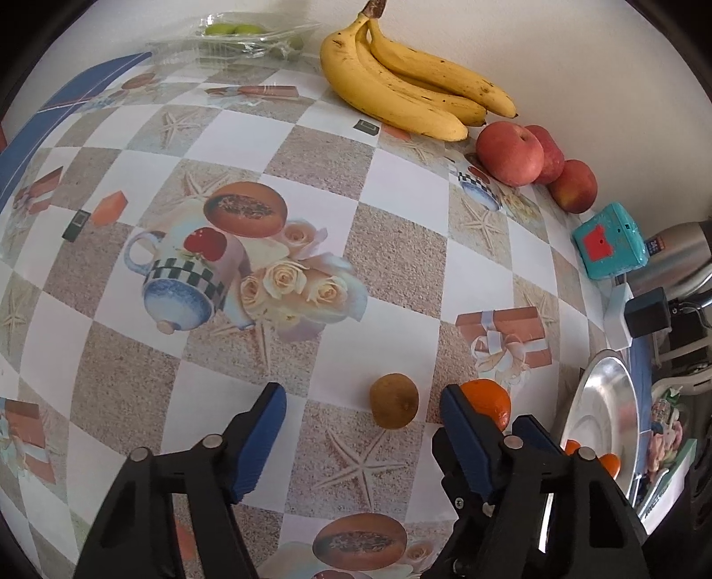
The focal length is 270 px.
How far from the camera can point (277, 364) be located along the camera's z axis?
0.417ft

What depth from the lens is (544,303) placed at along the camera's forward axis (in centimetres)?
20.1

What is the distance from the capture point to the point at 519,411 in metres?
0.162

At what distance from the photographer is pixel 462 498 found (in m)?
0.084

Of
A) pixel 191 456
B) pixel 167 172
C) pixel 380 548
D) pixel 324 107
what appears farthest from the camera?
pixel 324 107

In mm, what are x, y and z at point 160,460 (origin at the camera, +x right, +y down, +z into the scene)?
(-62, 45, 59)

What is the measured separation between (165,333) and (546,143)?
0.401m

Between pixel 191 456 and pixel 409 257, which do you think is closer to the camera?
pixel 191 456

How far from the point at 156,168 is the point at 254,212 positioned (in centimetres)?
9.1

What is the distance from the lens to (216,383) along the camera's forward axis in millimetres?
115

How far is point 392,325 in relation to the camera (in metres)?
0.151

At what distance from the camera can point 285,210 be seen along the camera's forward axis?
151mm

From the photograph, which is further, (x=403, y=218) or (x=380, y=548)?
(x=403, y=218)

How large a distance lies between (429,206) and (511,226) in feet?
0.306

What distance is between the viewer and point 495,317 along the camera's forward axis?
6.95 inches

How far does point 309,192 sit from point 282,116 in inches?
3.54

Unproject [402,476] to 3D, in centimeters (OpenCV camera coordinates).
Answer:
(2.2, 8.8, 12.8)
